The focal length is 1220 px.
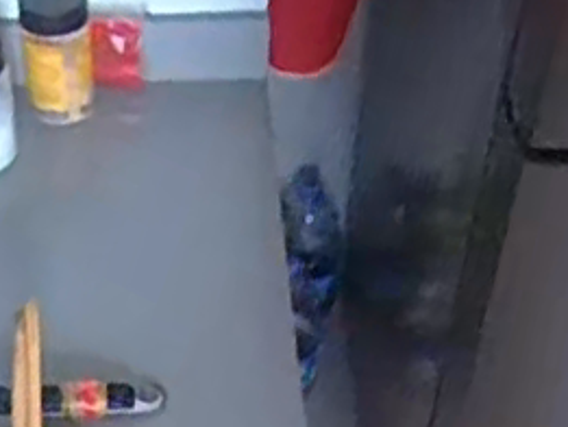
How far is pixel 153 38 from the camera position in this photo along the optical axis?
95.9cm

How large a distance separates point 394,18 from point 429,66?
0.232ft

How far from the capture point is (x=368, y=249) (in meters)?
1.47

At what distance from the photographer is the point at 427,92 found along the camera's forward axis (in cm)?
118.9

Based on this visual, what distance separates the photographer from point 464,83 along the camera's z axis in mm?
1147

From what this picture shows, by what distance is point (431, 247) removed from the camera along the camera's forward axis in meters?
1.43

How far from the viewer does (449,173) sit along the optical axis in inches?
51.70

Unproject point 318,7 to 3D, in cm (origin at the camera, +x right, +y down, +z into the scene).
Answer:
(3.1, -18.9, 112.6)

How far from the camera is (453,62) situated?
111.6 cm

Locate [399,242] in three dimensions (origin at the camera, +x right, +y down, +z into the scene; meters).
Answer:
(0.135, 0.035, 1.449)

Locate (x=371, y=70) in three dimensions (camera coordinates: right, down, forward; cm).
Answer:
(8.2, -13.6, 117.6)

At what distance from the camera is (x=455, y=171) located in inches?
51.15

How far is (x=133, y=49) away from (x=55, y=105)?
78 mm

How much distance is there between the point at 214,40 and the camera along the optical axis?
990 mm
